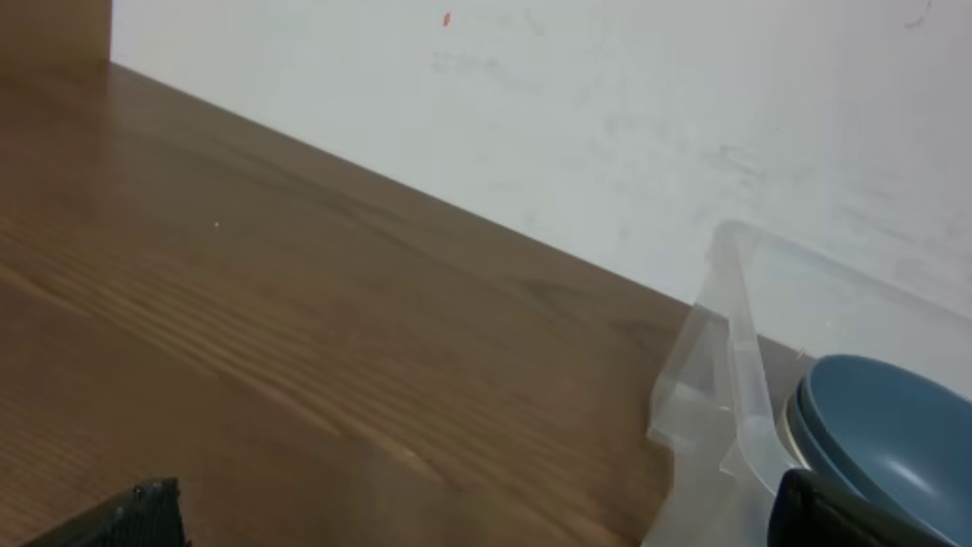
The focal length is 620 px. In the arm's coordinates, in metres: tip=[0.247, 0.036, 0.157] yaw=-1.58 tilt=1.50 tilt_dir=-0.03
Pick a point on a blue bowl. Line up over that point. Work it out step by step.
Blue bowl: pixel (893, 435)
Where the gripper would land: below the picture
Error right in the picture: about 0.313 m
Error up in the picture: about 0.217 m
Picture right, in the arm's axes = (cos(yaw), sin(yaw)) = (cos(-1.58), sin(-1.58)) = (-0.009, -1.000)
Picture up, in the arm's axes = (-sin(yaw), cos(yaw)) = (1.000, -0.009)
Move = error right * picture right + error up * picture up = 0.313 * (-0.009, -1.000) + 0.217 * (1.000, -0.009) = (0.214, -0.315) m
New position = tip + move = (0.247, 0.036) + (0.214, -0.315) = (0.461, -0.279) m
Length of the move = sqrt(0.214^2 + (-0.315)^2) = 0.381 m
Lined up already (within 0.02 m)? 0.381 >= 0.02, so no
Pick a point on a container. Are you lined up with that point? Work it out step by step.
Container: pixel (788, 308)
Where the gripper would land: below the picture
Error right in the picture: about 0.261 m
Error up in the picture: about 0.298 m
Picture right, in the arm's axes = (cos(yaw), sin(yaw)) = (cos(-1.58), sin(-1.58)) = (-0.009, -1.000)
Picture up, in the arm's axes = (-sin(yaw), cos(yaw)) = (1.000, -0.009)
Move = error right * picture right + error up * picture up = 0.261 * (-0.009, -1.000) + 0.298 * (1.000, -0.009) = (0.296, -0.264) m
New position = tip + move = (0.247, 0.036) + (0.296, -0.264) = (0.543, -0.228) m
Length of the move = sqrt(0.296^2 + (-0.264)^2) = 0.397 m
Lined up (within 0.02 m)? 0.397 >= 0.02, so no
